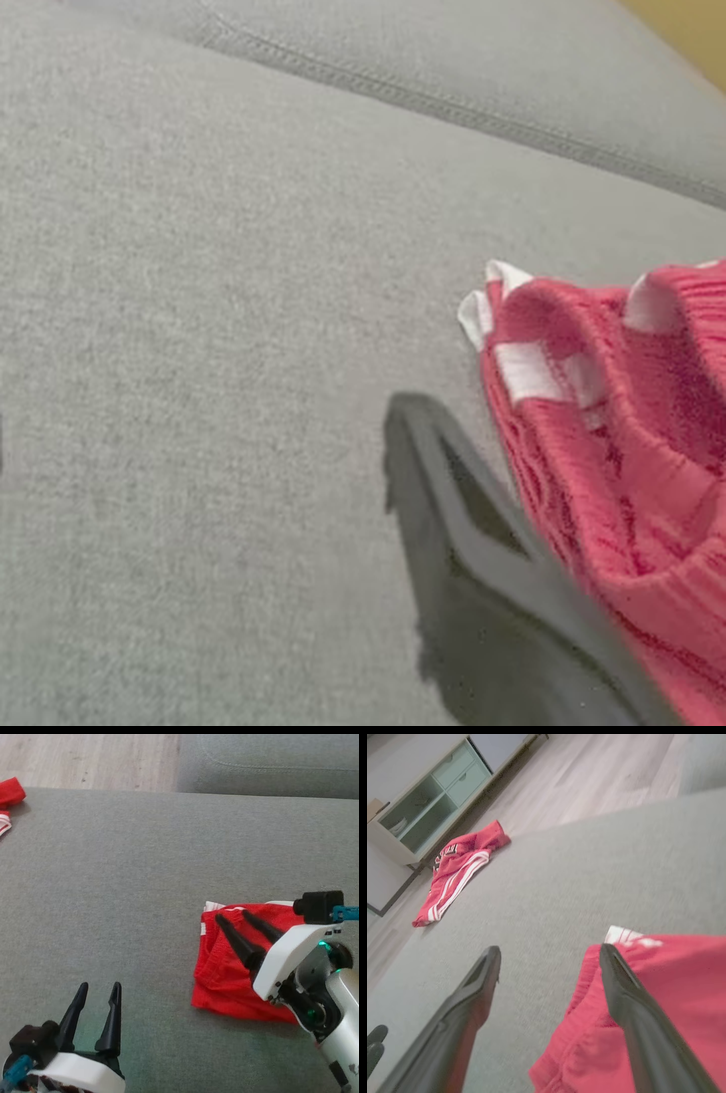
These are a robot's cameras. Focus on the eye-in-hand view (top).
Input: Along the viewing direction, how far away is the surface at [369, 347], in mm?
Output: 266 mm
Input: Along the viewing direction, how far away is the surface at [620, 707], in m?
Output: 0.073 m
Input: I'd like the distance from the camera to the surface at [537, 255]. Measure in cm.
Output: 35.5 cm
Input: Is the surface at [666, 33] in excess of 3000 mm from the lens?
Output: no
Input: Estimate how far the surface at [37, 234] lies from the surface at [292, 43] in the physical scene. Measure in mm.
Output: 410 mm
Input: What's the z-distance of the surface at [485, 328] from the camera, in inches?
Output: 11.3 in
